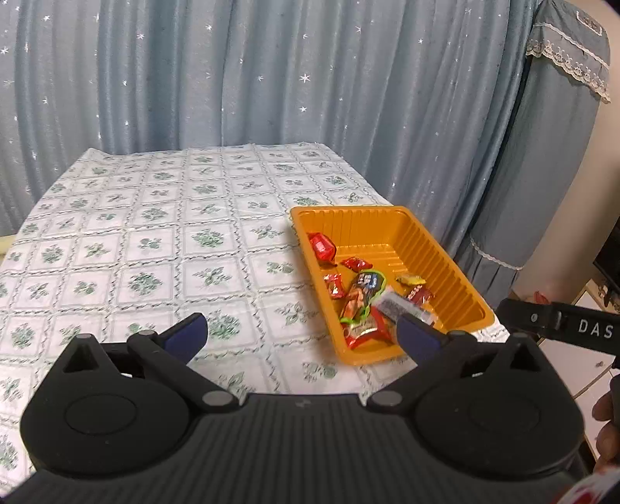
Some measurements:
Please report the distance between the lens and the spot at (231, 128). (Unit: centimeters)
81.5 centimetres
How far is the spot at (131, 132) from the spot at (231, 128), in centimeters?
31.8 centimetres
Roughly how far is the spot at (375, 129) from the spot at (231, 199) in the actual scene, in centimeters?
70.1 centimetres
